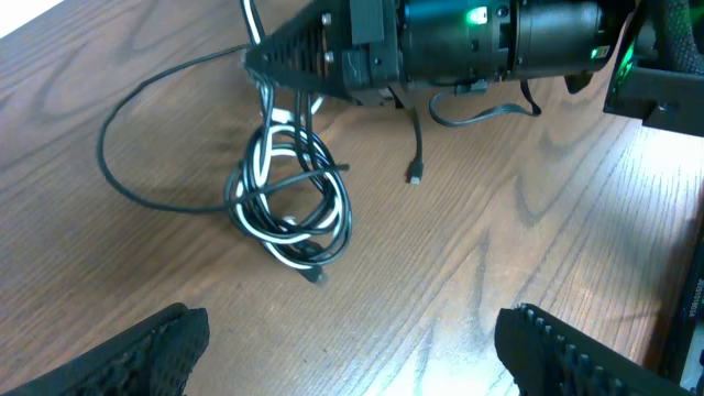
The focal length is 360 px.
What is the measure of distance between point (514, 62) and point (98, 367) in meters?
0.199

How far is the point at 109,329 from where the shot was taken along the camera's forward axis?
0.293 m

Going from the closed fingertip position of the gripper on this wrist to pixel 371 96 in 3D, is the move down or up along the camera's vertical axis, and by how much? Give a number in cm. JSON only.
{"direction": "up", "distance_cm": 9.0}

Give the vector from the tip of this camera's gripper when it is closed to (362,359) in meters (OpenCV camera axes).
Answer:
(0.008, 0.107, 0.217)

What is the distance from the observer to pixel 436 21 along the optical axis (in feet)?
0.586

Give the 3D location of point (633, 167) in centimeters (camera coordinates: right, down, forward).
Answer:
(33.7, -3.7, 42.8)

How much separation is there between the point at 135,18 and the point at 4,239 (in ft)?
0.878

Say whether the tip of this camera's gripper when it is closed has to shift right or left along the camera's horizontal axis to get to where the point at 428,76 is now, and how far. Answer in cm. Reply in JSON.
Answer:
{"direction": "right", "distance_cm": 4.1}

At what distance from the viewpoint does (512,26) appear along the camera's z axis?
0.175 m

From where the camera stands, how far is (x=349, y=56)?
0.183 m

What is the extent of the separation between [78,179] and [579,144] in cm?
54.2

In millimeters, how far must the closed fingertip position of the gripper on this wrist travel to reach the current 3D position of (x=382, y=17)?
145

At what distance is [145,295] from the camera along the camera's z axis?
30.6 centimetres

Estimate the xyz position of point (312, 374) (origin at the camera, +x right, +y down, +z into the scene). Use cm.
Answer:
(-3.5, 15.0, 30.3)

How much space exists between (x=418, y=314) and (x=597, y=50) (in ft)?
0.815

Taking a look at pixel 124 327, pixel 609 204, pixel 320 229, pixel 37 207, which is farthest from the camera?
pixel 609 204

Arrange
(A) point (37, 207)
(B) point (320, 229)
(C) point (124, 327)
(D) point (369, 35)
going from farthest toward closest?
(A) point (37, 207) > (C) point (124, 327) > (B) point (320, 229) > (D) point (369, 35)

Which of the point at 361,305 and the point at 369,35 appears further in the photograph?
the point at 361,305

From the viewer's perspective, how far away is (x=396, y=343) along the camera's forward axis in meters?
0.321

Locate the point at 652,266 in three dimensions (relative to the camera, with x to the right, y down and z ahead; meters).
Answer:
(0.324, 0.074, 0.384)

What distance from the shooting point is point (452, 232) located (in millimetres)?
366

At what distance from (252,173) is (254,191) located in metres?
0.014

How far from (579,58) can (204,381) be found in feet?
1.118

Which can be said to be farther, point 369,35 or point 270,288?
point 270,288

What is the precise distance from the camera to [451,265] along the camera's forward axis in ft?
1.160

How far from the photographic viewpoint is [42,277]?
30.0 cm

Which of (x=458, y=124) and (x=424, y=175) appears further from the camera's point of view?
(x=458, y=124)
